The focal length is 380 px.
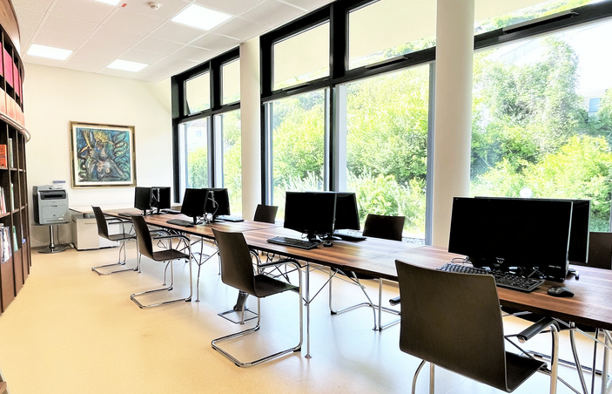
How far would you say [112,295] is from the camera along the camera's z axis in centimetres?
379

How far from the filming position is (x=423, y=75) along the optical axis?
4.40 meters

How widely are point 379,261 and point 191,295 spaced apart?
2.16m

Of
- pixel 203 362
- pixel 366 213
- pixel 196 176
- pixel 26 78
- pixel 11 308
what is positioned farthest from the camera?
pixel 196 176

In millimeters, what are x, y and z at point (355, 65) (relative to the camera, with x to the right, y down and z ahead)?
(569, -1629, 4948)

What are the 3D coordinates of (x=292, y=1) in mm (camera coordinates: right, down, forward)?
(-193, -2298, 4570)

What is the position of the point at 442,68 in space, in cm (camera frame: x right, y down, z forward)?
(124, -121, 388)

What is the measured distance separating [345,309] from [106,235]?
316 cm

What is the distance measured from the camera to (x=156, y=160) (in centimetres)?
782

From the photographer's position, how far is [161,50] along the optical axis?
588 cm

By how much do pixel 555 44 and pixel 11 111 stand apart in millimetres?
5240

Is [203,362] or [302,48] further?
[302,48]

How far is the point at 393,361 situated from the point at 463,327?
4.09 feet

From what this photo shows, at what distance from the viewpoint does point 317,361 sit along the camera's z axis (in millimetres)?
2632

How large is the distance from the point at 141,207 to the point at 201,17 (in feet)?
8.90

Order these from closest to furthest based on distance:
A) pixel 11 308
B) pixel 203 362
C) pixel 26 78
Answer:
pixel 203 362
pixel 11 308
pixel 26 78

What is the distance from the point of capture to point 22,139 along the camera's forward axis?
4.43 meters

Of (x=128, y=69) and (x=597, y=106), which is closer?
(x=597, y=106)

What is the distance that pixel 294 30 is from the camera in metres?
5.62

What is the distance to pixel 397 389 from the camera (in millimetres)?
2343

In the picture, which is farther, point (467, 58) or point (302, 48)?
point (302, 48)

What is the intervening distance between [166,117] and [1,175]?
4.78 meters

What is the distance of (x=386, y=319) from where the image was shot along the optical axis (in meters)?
3.51
